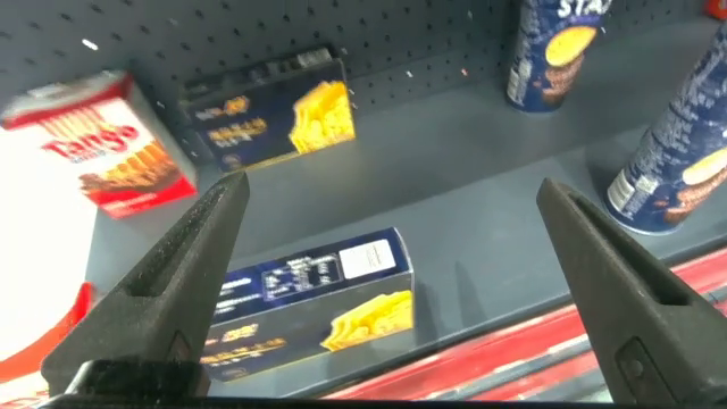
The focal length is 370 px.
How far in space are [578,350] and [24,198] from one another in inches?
24.24

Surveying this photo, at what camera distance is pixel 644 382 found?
0.242 ft

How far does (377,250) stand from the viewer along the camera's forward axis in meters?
0.228

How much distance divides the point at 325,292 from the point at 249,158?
251 millimetres

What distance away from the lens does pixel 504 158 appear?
0.403 metres

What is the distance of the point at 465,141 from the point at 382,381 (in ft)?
0.885

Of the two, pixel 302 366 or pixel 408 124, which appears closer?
pixel 302 366

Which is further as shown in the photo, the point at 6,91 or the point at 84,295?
the point at 6,91

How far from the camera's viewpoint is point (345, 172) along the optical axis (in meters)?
0.414

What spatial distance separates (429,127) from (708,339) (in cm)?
39.3

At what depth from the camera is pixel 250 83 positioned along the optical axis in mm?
354

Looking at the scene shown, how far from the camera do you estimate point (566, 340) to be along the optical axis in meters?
0.326

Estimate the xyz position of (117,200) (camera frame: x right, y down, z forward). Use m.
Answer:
(-0.259, -0.009, 0.386)

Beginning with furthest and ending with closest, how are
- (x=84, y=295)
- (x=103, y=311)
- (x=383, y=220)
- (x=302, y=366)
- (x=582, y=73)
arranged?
(x=582, y=73)
(x=383, y=220)
(x=302, y=366)
(x=84, y=295)
(x=103, y=311)

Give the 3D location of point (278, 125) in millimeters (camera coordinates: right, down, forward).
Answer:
(-91, -89, 397)

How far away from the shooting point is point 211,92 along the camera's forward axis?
1.150 feet

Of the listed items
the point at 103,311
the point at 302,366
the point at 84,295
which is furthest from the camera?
the point at 302,366

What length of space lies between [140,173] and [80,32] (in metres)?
0.129

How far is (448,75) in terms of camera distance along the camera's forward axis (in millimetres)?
459

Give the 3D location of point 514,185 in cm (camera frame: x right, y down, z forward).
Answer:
(15.4, -2.4, 38.1)

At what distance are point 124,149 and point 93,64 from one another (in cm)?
7.7

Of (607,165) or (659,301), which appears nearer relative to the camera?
(659,301)

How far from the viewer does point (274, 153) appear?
0.423m
